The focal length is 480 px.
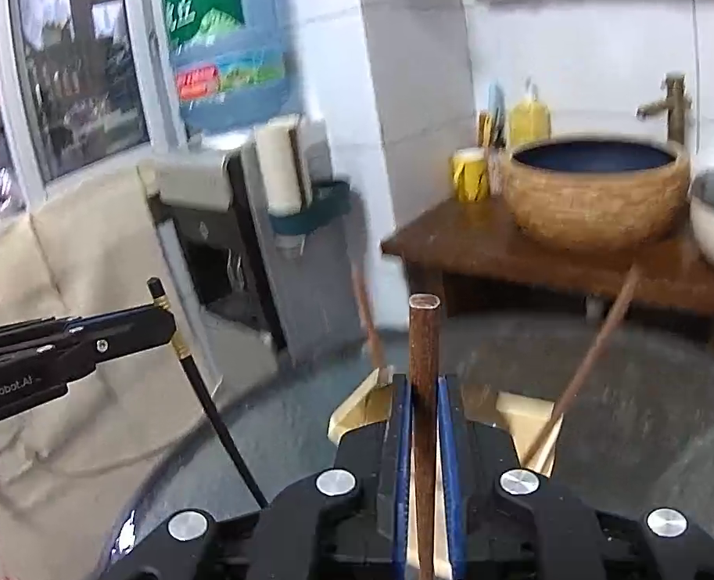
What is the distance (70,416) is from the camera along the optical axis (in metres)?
1.029

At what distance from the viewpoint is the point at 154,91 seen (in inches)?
42.51

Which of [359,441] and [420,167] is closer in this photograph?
[359,441]

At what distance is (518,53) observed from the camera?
1.054 m

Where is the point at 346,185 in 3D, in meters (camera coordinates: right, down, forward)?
(-0.025, -0.222, 1.008)

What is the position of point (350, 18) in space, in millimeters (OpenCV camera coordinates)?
(-27, -548, 869)

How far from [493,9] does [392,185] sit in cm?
54.9

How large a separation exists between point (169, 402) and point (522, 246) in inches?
39.29

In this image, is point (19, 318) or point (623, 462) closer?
point (623, 462)

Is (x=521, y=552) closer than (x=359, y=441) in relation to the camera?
Yes

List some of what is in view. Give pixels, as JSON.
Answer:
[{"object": "brown wooden chopstick", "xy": [424, 463]}]

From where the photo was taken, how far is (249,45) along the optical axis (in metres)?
0.881

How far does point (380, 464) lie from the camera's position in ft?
0.310

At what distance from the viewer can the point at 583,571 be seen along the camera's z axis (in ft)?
0.193

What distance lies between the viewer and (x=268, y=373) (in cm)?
114.2

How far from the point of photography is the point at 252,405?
0.610 meters

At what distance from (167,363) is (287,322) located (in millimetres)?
402

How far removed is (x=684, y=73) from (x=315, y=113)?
2.814 ft
